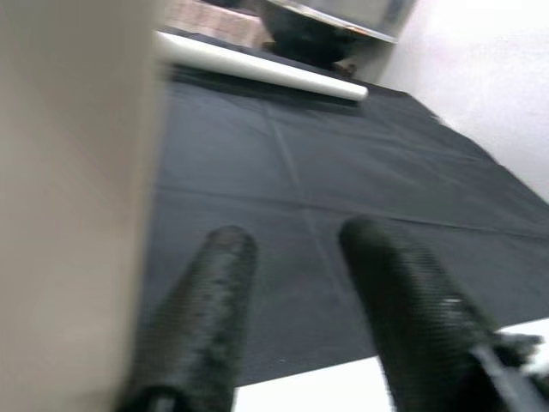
Query: For this image, is the camera closer to the point at (213, 20) or not, when compared with the point at (387, 66)?
Result: no
Query: What's nearer the camera in this picture, the point at (348, 227) or the point at (338, 15)?
Result: the point at (348, 227)
Query: How far away does the point at (471, 323) sit from the point where this was shot?
Result: 6.0 cm
Query: Work out how far the point at (323, 15) is from the point at (387, 66).
Result: 24.3 cm
Query: Can you tell how far the point at (323, 15) is from the camera?
Result: 86.6 cm
Query: Work out how far the point at (348, 34) is from the camera's viewpoint.
Result: 91.5 cm
